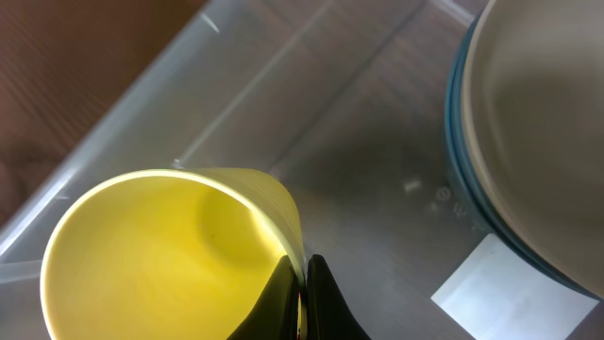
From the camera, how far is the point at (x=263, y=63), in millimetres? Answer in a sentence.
The point at (x=263, y=63) is at a depth of 243 millimetres.
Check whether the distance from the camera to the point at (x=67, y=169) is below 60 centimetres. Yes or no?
Yes
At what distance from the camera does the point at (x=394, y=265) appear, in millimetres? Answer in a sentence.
The point at (x=394, y=265) appears at a camera distance of 210 millimetres.
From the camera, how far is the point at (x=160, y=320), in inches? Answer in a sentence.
The z-distance from the camera to the point at (x=160, y=320) is 4.8 inches.
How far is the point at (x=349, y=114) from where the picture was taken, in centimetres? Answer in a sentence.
Along the camera's viewing axis, the point at (x=349, y=114) is 22.7 centimetres out.
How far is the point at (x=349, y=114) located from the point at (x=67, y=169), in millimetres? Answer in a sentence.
A string stretched from the point at (x=349, y=114) to the point at (x=67, y=169) would measure 242 millimetres.
